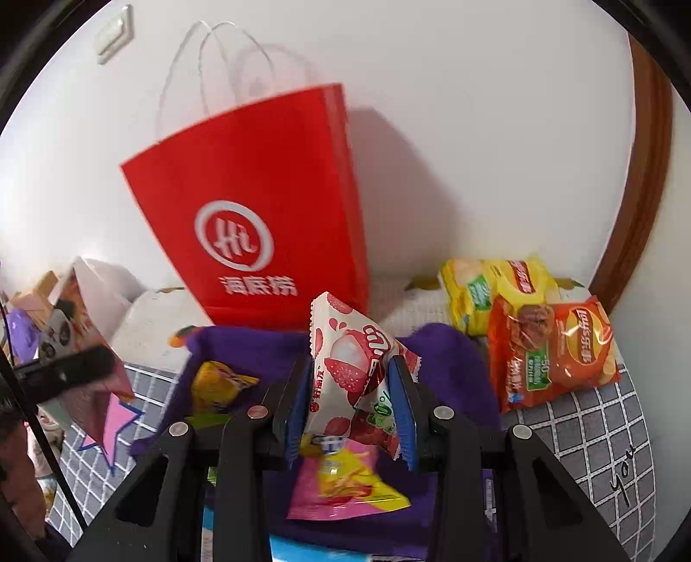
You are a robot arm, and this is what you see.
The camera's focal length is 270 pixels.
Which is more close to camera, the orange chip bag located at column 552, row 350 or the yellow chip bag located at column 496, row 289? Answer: the orange chip bag
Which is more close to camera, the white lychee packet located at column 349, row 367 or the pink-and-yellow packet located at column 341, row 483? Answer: the white lychee packet
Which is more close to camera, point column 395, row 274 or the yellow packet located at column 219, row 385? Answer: the yellow packet located at column 219, row 385
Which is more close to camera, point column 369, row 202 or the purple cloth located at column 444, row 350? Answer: the purple cloth located at column 444, row 350
